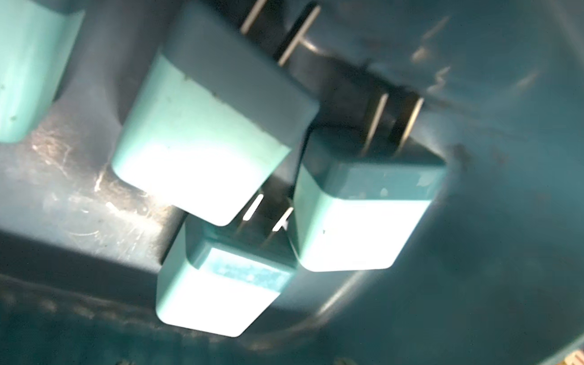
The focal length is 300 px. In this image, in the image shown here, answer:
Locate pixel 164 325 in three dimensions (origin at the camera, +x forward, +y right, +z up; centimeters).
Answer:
(13.5, -6.2, -6.6)

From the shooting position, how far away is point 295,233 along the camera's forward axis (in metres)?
0.117

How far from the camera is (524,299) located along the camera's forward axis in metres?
0.120

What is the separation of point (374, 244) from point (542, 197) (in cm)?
5.0

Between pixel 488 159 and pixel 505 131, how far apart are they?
29mm

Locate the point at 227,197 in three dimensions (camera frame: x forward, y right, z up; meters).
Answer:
(0.086, -0.019, -0.004)

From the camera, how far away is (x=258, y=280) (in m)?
0.106

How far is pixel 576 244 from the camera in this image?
0.353 feet

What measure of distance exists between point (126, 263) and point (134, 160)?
0.065 meters

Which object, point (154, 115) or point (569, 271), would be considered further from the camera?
point (569, 271)

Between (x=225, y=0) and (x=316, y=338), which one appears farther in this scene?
(x=316, y=338)

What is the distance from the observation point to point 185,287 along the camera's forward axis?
98 mm

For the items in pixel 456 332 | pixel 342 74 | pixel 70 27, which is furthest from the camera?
pixel 456 332

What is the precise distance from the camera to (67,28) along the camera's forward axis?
0.195ft

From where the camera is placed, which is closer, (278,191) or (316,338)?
(278,191)

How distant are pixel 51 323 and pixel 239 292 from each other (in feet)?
0.267

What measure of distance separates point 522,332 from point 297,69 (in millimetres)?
114

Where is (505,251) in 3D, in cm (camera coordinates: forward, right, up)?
(12.6, 7.6, -2.4)

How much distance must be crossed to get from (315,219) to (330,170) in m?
0.017

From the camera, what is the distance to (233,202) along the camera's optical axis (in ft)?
0.289

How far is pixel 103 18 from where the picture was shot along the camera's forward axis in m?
0.076

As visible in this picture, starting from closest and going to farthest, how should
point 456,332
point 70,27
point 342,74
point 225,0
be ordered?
point 70,27 → point 225,0 → point 342,74 → point 456,332

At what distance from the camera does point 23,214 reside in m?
0.091
